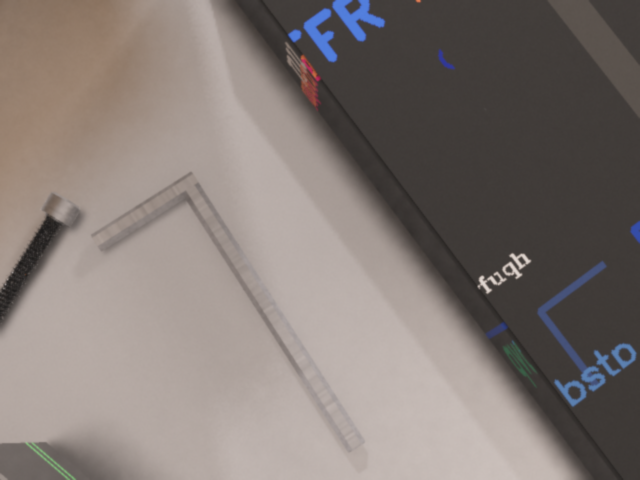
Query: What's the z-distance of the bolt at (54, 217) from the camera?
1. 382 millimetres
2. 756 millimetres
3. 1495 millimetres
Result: 1
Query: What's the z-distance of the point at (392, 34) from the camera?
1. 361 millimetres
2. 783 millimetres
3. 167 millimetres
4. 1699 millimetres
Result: 1
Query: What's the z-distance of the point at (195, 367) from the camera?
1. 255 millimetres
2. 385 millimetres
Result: 2
